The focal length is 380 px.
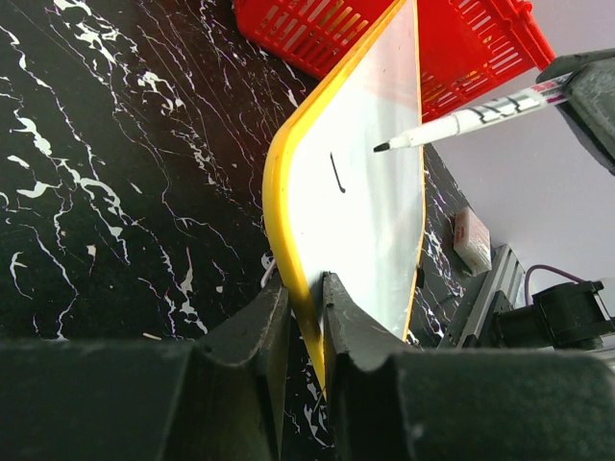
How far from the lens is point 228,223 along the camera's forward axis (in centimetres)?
31.4

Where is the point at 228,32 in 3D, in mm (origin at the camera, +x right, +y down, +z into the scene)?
(-95, -239, 439)

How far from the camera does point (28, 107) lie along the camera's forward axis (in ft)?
0.794

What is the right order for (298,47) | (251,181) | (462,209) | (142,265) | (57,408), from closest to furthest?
(57,408) → (142,265) → (251,181) → (298,47) → (462,209)

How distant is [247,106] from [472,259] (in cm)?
43.1

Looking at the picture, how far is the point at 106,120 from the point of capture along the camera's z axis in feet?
0.909

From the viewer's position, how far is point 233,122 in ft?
1.227

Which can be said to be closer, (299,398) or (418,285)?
(299,398)

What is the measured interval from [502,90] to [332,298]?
0.758 meters

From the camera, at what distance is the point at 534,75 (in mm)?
676

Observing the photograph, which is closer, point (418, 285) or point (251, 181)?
point (251, 181)

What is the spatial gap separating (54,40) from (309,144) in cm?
26.5

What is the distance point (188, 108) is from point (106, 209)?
0.453 feet

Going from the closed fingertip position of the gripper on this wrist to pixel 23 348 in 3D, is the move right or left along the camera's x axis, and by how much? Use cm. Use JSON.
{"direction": "left", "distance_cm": 2.4}

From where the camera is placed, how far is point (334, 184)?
16.0 cm

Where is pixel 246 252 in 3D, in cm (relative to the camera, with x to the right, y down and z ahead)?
(-5.2, 1.5, 31.5)

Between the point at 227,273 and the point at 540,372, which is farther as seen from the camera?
the point at 227,273

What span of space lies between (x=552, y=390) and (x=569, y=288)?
595 millimetres

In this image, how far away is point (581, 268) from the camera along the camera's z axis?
0.776 m

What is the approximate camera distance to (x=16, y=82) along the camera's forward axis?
0.244 meters

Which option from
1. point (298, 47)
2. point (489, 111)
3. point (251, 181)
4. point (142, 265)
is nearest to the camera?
point (489, 111)

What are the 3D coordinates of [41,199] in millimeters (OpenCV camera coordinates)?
(-161, -21, 224)

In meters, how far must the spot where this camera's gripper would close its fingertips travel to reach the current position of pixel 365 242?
0.075

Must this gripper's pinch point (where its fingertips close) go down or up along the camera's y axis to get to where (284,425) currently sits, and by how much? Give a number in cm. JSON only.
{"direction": "down", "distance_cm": 11.9}

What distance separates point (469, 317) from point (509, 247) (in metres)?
0.355

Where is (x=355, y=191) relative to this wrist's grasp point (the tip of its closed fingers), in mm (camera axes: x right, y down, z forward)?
(25, -41, 41)

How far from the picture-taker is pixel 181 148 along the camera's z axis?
1.034ft
